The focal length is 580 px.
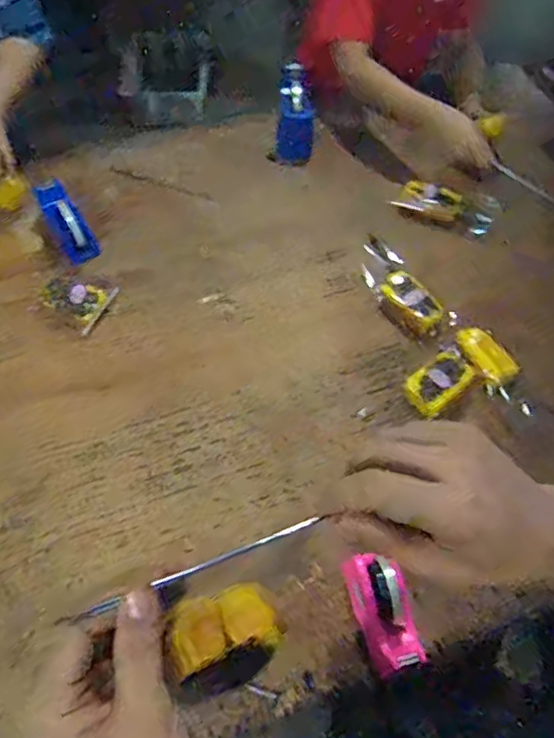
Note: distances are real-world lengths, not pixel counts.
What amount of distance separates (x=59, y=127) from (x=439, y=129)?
30.62 inches

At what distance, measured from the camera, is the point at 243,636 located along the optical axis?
0.345 m

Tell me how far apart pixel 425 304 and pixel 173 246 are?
1.763ft

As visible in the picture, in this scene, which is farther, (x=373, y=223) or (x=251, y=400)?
(x=373, y=223)

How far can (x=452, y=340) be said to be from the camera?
1.053 m

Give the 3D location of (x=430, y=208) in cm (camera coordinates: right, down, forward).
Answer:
(32.3, -33.9, 123.0)

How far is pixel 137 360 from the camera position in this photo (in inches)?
42.78

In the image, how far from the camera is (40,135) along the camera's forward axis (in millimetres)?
1154

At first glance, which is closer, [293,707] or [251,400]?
[293,707]

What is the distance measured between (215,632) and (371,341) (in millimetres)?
815

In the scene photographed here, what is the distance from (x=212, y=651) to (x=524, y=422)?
79.9 centimetres

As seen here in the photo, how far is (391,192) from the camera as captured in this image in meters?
1.271

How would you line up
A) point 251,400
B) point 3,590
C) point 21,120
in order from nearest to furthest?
point 3,590 → point 251,400 → point 21,120

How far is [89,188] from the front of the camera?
1.196 m

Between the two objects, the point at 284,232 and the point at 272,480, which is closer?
the point at 272,480

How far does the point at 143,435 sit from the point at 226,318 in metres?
0.274

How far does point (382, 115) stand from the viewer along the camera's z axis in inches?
50.78

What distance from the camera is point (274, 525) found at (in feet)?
2.917

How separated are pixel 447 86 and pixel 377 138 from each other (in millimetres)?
177

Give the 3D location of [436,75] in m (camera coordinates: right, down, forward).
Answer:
(0.322, -0.593, 1.181)

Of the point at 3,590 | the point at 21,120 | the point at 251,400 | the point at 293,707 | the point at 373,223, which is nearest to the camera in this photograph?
the point at 293,707

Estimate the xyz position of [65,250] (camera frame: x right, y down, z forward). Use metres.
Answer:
(-0.424, -0.238, 1.171)

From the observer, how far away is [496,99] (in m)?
1.215
